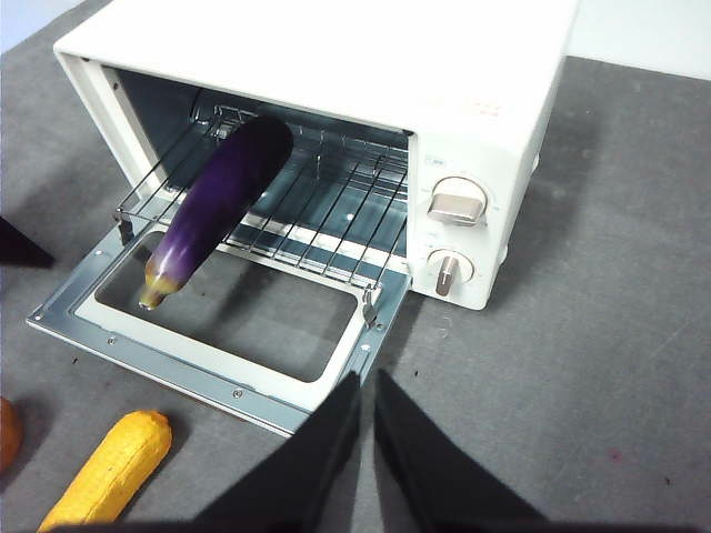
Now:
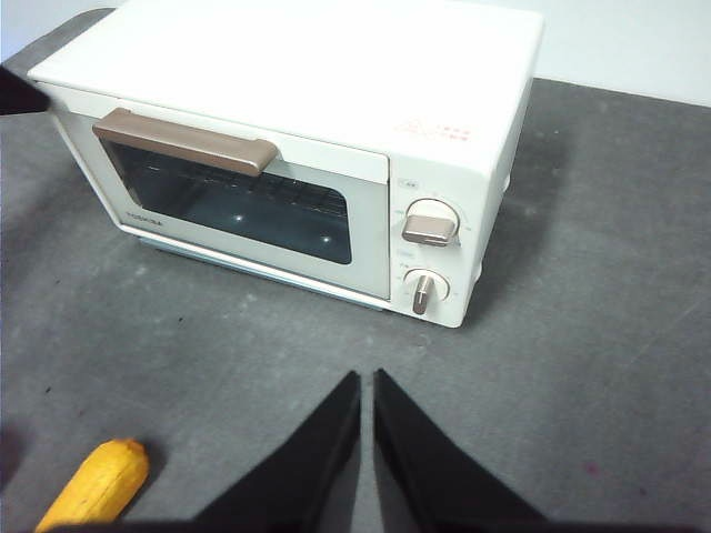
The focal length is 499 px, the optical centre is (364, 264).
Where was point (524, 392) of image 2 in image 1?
[548, 377]
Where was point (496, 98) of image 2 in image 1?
[529, 73]
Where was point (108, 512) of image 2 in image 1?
[132, 480]
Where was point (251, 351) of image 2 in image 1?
[273, 328]
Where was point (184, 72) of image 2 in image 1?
[211, 45]
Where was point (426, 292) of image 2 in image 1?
[450, 273]
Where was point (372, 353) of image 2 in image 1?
[392, 334]
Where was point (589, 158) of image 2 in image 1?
[622, 139]
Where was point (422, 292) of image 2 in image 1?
[446, 273]
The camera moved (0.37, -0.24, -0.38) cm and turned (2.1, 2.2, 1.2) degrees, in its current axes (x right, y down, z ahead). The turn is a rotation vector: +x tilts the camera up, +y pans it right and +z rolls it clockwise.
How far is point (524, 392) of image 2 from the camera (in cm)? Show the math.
Match in image 1: (548, 377)
Lens distortion: small
Corrected for the turn = (548, 377) rotated by (-2.1, -2.2, -1.2) degrees = (531, 391)
Disparity in x = 531 - 524 = 7 px, too small to triangulate
Depth by eye ≈ 42.3 cm
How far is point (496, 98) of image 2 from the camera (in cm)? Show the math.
Match in image 1: (529, 73)
Lens distortion: small
Corrected for the turn = (529, 73) rotated by (-2.1, -2.2, -1.2) degrees = (502, 93)
Disparity in x = 502 - 496 = 6 px, too small to triangulate
Depth by eye ≈ 34.1 cm
